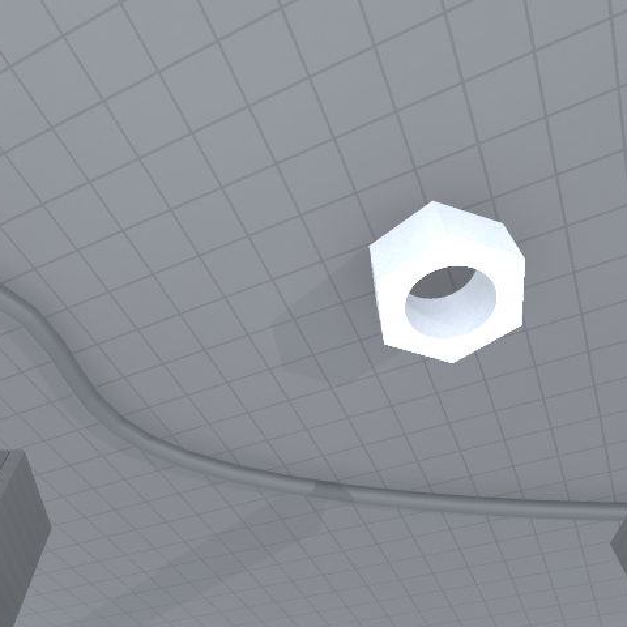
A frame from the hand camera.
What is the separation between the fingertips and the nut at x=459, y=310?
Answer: 46 millimetres
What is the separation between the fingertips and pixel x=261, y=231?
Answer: 52 millimetres
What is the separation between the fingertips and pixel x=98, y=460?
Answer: 84 millimetres
